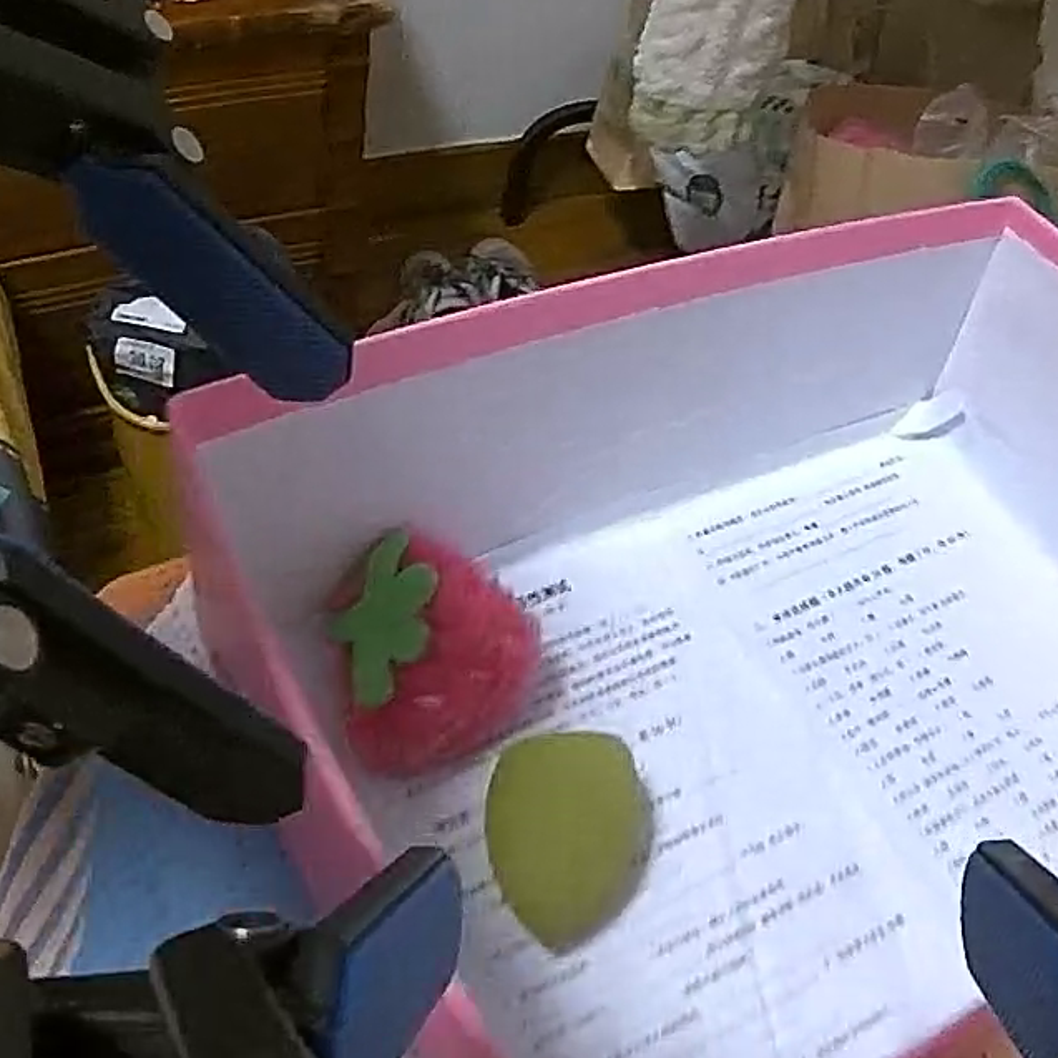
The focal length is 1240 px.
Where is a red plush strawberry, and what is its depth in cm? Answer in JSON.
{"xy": [439, 656], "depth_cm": 32.2}
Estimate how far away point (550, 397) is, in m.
0.346
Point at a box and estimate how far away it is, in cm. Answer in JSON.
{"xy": [646, 374], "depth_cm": 36.4}
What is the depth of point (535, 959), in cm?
30.9
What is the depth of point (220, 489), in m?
0.281
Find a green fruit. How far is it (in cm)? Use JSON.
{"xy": [563, 814], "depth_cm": 31.7}
